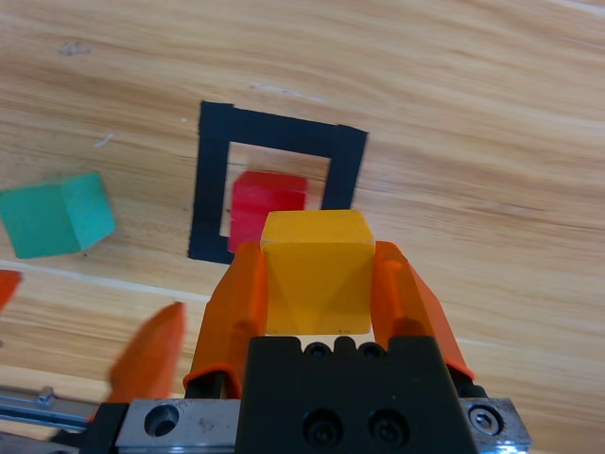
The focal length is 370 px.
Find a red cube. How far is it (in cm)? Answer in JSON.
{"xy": [267, 201], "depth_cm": 20.6}
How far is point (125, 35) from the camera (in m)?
0.210
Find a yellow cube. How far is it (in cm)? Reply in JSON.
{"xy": [316, 269], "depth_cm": 13.6}
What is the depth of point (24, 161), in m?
0.235
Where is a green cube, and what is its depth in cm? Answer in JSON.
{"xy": [55, 215], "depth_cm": 20.3}
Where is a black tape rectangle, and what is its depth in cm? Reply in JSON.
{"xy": [209, 180], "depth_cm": 23.6}
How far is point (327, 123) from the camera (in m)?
0.223
